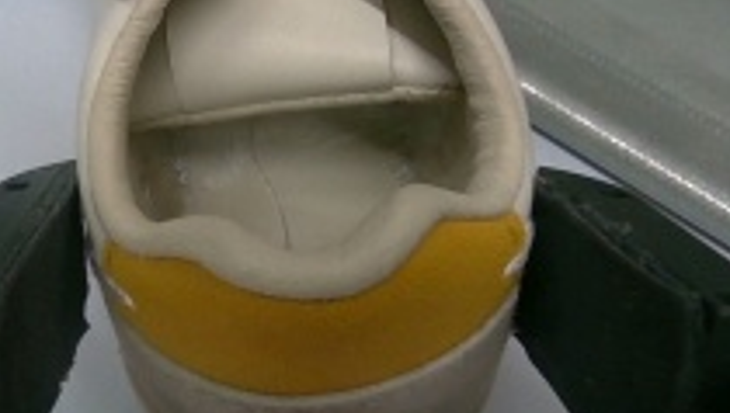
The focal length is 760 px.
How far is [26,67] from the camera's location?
0.153m

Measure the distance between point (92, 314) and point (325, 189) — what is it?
0.180 feet

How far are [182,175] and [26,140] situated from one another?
0.069 metres

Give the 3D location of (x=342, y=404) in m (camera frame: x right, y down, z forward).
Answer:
(-0.003, 0.020, 0.079)

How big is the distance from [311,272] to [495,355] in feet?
0.096

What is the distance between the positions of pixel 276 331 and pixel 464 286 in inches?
0.80

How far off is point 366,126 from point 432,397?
3.5cm

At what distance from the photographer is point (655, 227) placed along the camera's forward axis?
3.48 inches

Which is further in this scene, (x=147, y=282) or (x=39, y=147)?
(x=39, y=147)

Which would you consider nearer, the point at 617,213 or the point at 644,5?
the point at 617,213

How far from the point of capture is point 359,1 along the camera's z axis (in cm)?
9.1

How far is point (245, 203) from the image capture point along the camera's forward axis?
96mm

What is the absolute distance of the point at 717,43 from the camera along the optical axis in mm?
199

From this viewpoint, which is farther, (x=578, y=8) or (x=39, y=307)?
(x=578, y=8)

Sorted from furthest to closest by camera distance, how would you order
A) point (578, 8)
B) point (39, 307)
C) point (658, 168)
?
point (578, 8) → point (658, 168) → point (39, 307)

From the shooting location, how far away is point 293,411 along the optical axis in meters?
0.079

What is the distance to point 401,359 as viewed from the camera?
0.080 metres

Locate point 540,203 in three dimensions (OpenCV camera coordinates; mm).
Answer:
(20, 0, 96)

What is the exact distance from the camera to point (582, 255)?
0.088 meters

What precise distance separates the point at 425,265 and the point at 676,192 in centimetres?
10.9

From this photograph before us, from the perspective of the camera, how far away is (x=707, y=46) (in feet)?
0.648

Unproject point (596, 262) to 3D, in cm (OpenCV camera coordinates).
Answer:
(2.4, 0.6, 8.6)

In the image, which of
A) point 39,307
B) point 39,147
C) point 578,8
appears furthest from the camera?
point 578,8
